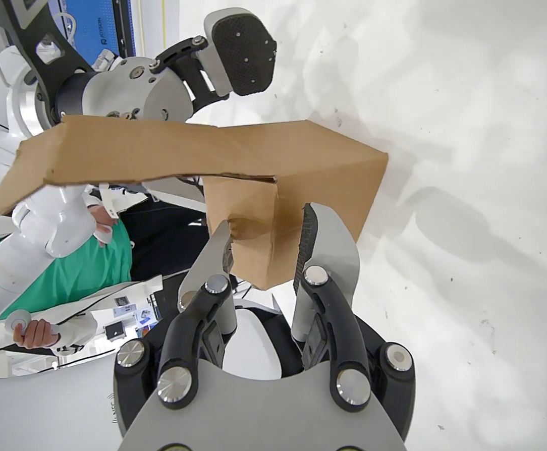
further back: the surface at 405,368 or the surface at 339,138: surface at 339,138
straight-line distance the surface at 516,168 to the surface at 171,183 (cm): 17
more remote of the surface at 125,279 and the surface at 171,183: surface at 125,279
closest to lens, the surface at 223,149 or the surface at 416,330: surface at 223,149
the surface at 516,168 depth estimate (cm): 9
estimated 3D distance, the surface at 223,149 to the surface at 416,330 (cm): 16
the surface at 405,368 to the surface at 125,279 dist (cm): 91
